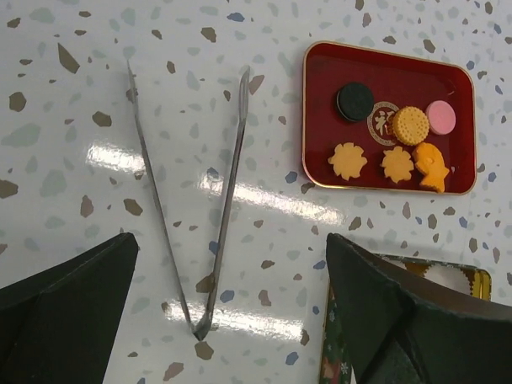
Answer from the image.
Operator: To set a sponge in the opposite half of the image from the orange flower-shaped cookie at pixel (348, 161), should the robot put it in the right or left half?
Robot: left
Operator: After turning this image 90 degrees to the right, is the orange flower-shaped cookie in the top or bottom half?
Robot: bottom
